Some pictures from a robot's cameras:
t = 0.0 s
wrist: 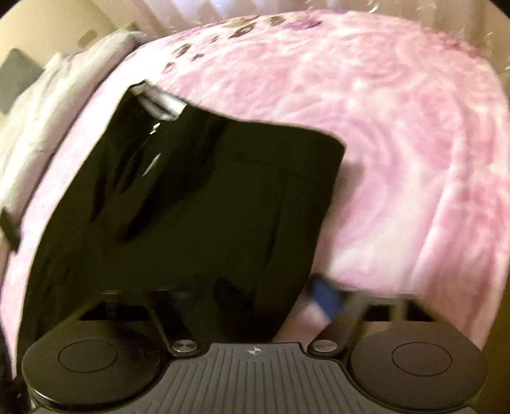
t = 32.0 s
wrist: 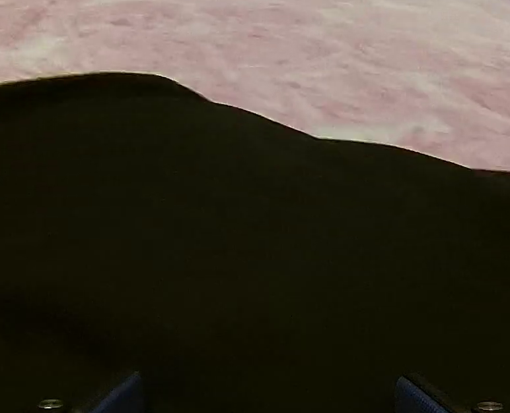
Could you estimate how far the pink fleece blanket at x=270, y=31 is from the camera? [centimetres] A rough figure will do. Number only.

50

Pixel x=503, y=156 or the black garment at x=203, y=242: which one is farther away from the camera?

pixel x=503, y=156

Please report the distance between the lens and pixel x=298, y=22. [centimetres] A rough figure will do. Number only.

53

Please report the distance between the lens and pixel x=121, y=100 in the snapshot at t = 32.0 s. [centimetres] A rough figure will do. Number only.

29

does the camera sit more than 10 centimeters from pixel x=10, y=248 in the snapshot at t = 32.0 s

Yes.

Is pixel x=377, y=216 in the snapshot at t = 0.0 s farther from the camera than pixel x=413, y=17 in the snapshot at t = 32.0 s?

No.

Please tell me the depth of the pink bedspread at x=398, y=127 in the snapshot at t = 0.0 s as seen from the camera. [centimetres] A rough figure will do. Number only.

16

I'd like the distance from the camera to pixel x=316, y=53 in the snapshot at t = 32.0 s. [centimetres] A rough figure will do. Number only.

47

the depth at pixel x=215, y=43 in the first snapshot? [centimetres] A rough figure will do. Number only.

32

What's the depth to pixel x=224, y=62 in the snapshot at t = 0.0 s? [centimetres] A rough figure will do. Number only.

28

